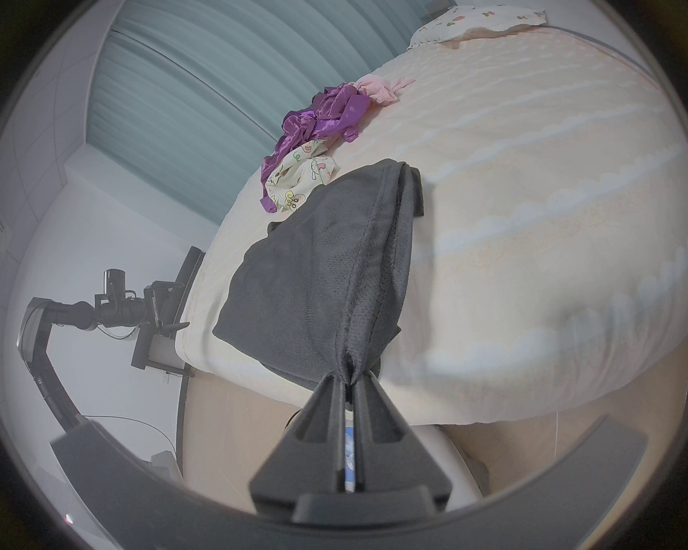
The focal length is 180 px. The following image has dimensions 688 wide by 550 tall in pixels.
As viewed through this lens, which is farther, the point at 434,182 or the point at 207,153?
the point at 207,153

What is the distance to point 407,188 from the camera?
124 millimetres

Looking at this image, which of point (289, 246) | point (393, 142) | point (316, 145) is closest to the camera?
point (289, 246)

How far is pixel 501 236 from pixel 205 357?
0.542 m

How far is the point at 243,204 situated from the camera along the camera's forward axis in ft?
2.672

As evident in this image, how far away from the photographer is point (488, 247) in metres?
0.098

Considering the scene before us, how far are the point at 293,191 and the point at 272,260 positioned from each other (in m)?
0.162

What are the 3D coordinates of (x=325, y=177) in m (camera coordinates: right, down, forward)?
(-0.029, -0.156, 0.276)

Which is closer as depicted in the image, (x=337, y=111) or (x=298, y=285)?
(x=298, y=285)

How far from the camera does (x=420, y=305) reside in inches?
4.49

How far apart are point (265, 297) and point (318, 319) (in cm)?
9.1

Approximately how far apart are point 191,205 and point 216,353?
2.669 metres

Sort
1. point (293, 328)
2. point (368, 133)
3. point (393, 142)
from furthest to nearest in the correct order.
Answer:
point (368, 133) > point (393, 142) > point (293, 328)

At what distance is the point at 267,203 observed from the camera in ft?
1.334

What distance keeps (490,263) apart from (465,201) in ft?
0.180

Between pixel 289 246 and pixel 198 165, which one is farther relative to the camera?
pixel 198 165

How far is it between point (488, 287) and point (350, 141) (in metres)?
0.352

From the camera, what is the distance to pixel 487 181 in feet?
0.367

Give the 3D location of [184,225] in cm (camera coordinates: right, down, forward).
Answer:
(-211.3, -65.9, 194.8)

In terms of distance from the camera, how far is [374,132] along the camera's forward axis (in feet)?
0.882

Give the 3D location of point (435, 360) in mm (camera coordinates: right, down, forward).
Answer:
(54, 49, 96)

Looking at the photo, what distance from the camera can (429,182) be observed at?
0.492 ft

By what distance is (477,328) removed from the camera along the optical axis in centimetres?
8.7
